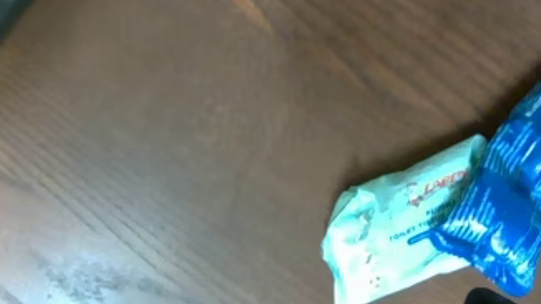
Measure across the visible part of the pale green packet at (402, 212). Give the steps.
Actual size ≈ 6.7 cm
Edges: (385, 174), (430, 276)
Apparent size = √((430 - 385)² + (276 - 174)²) = 111 px
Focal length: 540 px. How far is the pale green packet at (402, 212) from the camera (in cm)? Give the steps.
Depth = focal length · actual size / apparent size = 540 · 6.7 / 111 = 32.6 cm
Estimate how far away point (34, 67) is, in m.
0.381
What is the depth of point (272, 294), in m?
0.363
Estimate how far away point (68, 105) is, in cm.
37.8
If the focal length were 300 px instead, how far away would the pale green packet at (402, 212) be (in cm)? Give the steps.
Depth = focal length · actual size / apparent size = 300 · 6.7 / 111 = 18.1 cm
